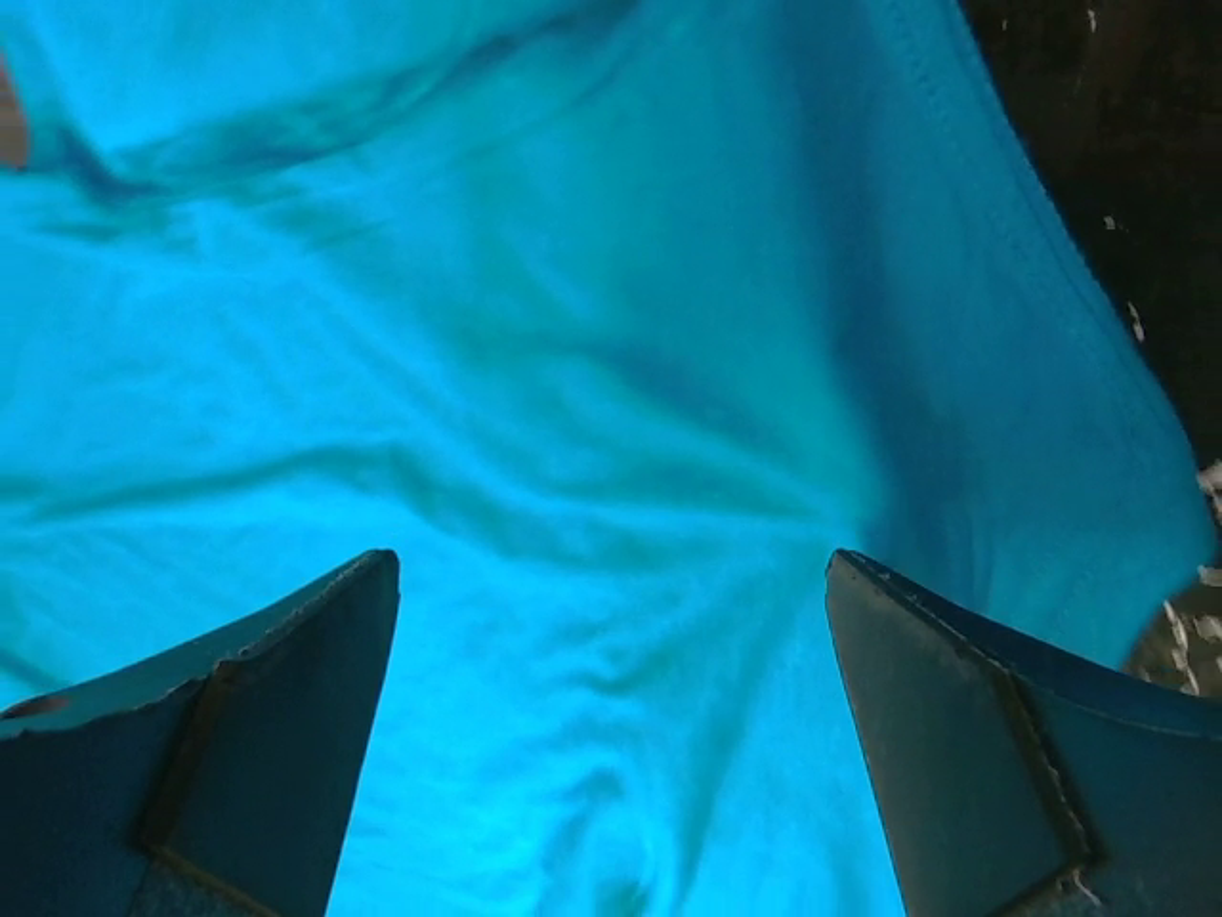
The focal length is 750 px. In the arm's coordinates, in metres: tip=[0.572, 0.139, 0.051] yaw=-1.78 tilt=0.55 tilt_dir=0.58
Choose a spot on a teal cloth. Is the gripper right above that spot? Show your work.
Teal cloth: at (613, 310)
Spot straight below the gripper: (673, 479)
Gap right in the picture ≈ -0.014 m
Gap up in the picture ≈ 0.040 m
Picture right, in the arm's axes = (cos(yaw), sin(yaw)) = (cos(-1.78), sin(-1.78)) = (-0.208, -0.978)
Picture up, in the arm's axes = (-sin(yaw), cos(yaw)) = (0.978, -0.208)
Move = gap right × picture right + gap up × picture up = -0.014 × (-0.208, -0.978) + 0.040 × (0.978, -0.208) = (0.042, 0.005) m
New position = tip + move = (0.572, 0.139) + (0.042, 0.005) = (0.614, 0.144) m
Distance to move = √(0.042² + 0.005²) = 0.042 m
Lined up (within 0.02 m)? 0.042 ≥ 0.02, so no
